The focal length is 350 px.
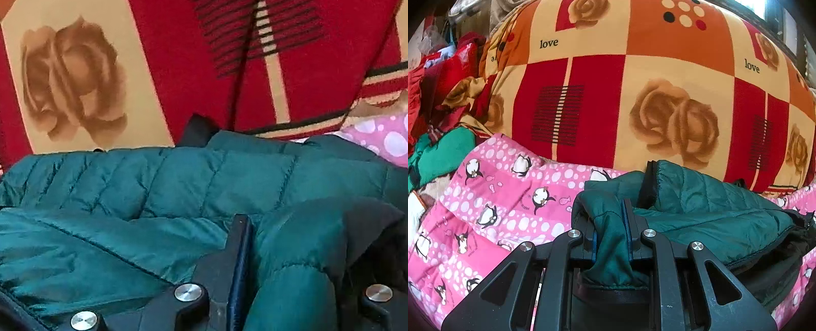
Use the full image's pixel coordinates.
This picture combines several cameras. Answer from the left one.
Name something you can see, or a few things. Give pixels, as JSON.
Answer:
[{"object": "jacket", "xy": [117, 190]}]

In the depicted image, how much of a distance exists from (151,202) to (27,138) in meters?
0.367

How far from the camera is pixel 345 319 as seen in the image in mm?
75

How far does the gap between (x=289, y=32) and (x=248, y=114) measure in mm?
83

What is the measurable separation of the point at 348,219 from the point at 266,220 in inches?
1.08

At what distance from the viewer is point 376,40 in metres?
0.236

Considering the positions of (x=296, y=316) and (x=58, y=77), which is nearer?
(x=296, y=316)

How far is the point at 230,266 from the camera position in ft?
0.304

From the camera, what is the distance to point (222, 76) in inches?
12.06

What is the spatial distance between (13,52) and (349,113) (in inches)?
18.32

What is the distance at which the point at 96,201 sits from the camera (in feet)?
0.809

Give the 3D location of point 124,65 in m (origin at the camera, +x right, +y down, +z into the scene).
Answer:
(-0.087, -0.104, 0.352)

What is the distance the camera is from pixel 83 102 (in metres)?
0.399

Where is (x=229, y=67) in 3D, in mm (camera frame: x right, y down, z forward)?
(21, -88, 301)

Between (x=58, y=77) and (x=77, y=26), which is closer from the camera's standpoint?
(x=77, y=26)

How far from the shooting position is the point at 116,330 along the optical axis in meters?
0.078

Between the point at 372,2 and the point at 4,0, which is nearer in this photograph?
the point at 372,2

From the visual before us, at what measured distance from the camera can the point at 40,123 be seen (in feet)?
1.488
